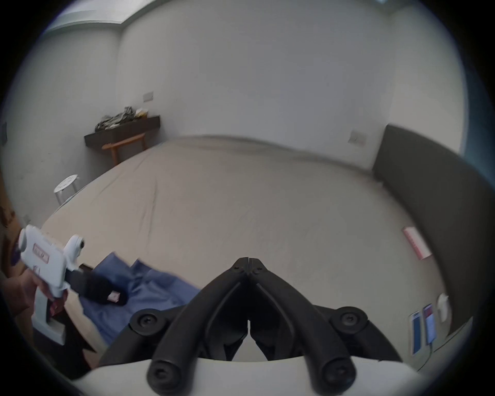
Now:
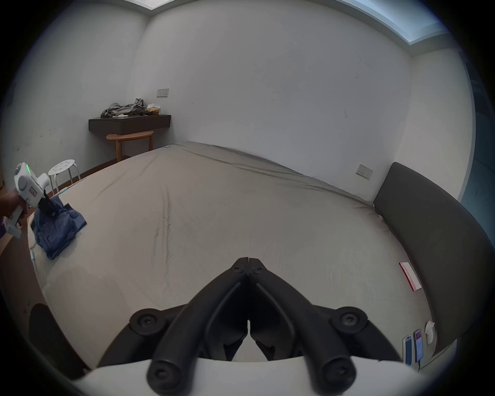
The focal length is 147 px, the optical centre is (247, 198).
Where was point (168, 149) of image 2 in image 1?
[160, 146]
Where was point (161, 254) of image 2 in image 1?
[145, 229]
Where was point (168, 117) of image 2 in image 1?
[157, 117]
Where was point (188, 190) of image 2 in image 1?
[174, 176]
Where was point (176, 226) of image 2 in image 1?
[160, 206]
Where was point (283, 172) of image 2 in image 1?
[272, 149]
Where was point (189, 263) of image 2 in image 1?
[167, 233]
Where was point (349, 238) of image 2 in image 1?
[341, 203]
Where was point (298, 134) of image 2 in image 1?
[282, 110]
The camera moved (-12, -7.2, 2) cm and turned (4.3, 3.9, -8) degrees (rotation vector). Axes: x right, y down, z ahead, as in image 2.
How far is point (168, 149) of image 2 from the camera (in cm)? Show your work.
Match in image 1: (160, 146)
Lens distortion: too large to triangulate
Depth by eye ~ 101.6 cm
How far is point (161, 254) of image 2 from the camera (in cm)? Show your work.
Match in image 1: (145, 229)
Lens distortion: too large to triangulate
Depth by eye ~ 32.4 cm
